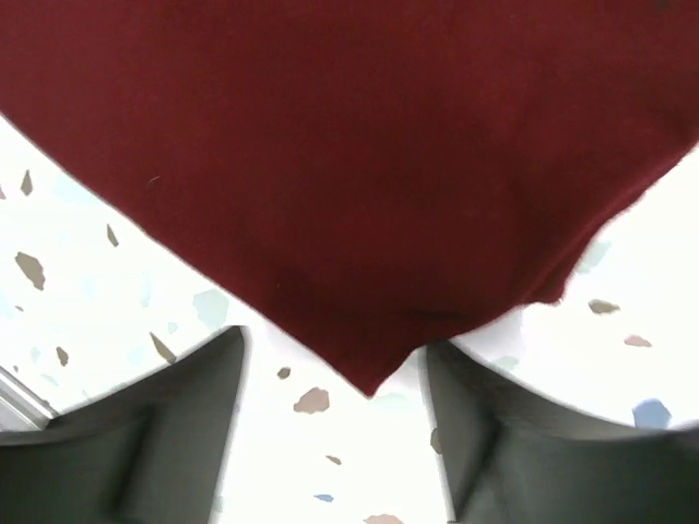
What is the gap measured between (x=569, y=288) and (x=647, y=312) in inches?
0.95

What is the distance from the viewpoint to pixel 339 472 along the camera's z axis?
196 mm

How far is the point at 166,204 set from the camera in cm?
15.1

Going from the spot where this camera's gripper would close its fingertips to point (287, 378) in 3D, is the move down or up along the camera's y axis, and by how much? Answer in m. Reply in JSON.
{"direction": "down", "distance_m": 0.024}

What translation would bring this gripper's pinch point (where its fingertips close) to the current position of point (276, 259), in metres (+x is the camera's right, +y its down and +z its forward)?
(-0.020, -0.027, 0.001)

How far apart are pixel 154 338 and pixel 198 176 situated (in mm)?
91

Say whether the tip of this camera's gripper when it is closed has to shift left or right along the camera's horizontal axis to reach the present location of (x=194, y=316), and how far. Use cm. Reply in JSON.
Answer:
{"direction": "left", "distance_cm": 6.1}

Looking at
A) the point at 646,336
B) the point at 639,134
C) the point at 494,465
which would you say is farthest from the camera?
the point at 646,336

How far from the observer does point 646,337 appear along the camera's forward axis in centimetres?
13.4

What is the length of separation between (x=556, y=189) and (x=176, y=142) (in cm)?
11.9

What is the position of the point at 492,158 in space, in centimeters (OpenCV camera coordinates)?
(3.7, -2.9, 11.7)

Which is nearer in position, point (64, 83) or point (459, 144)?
point (459, 144)

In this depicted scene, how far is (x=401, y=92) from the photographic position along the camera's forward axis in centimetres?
11.9

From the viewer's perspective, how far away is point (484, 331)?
14.9cm

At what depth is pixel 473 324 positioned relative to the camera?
136mm

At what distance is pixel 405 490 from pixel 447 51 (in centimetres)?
17.5

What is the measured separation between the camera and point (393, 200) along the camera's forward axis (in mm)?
130

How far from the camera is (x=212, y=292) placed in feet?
0.57

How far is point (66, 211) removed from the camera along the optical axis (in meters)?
0.18

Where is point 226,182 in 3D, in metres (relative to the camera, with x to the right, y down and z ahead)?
(-0.044, -0.028, 0.142)

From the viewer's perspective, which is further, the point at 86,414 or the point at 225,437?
the point at 225,437

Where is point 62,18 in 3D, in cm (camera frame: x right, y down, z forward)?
(-9.4, -7.9, 13.5)

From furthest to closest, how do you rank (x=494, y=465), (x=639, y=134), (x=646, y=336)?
(x=646, y=336) > (x=639, y=134) > (x=494, y=465)

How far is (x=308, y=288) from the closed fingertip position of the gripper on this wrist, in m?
0.02

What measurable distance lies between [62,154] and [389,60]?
12.4cm

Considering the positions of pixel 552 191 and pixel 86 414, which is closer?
pixel 86 414
